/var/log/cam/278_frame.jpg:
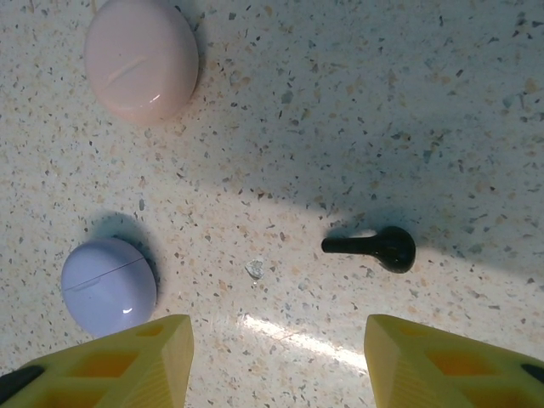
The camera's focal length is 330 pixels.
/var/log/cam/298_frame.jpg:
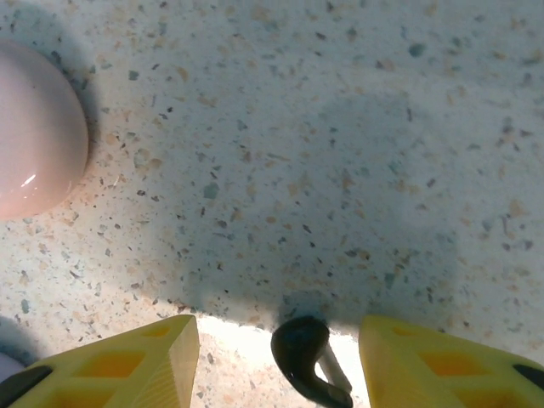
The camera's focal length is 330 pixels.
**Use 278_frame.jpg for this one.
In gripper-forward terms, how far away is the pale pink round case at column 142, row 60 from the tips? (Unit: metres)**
0.067 m

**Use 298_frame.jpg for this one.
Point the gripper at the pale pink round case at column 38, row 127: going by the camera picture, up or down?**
up

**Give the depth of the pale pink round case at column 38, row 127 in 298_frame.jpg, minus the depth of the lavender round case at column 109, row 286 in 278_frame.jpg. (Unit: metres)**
-0.064 m

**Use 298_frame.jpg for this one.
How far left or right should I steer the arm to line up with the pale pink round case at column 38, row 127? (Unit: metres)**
left by 0.060 m

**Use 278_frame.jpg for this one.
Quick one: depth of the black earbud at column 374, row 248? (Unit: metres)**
0.118 m

